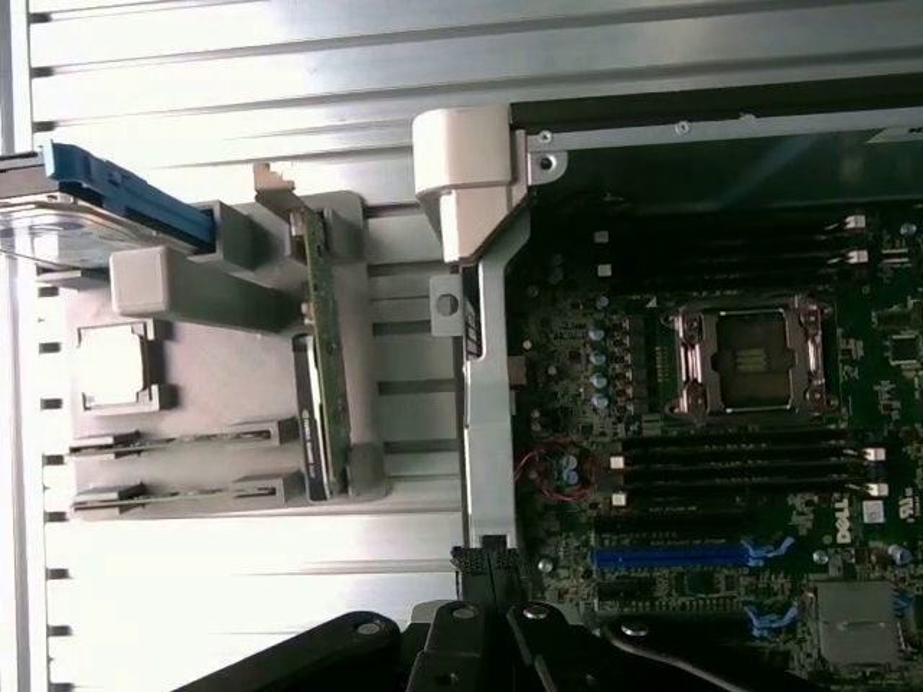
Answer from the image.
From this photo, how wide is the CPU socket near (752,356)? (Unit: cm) 8.5 cm
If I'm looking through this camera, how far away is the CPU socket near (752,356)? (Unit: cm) 34.3 cm
